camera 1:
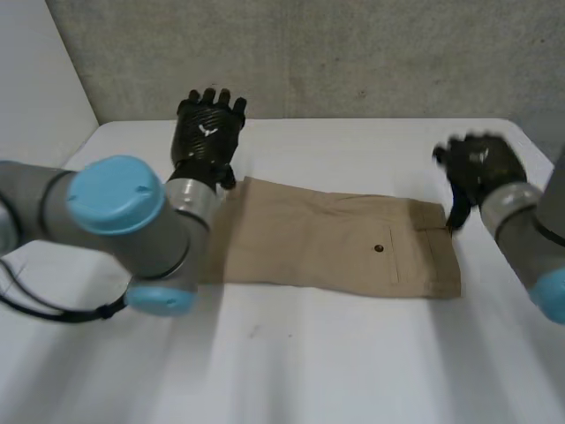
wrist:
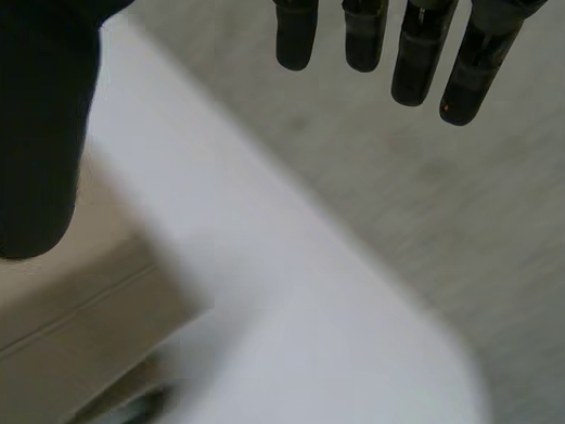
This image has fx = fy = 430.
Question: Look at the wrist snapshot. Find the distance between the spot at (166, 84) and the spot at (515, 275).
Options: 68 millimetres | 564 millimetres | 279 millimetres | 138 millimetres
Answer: 564 millimetres

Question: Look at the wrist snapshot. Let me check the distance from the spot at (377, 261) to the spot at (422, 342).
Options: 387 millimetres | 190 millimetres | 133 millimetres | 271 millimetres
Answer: 133 millimetres

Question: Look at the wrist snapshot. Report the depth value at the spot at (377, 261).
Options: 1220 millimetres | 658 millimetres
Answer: 658 millimetres

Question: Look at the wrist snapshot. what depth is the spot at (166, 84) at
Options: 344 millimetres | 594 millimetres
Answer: 594 millimetres

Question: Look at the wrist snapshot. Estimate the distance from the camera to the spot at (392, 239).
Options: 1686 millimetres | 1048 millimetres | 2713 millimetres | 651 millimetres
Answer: 651 millimetres

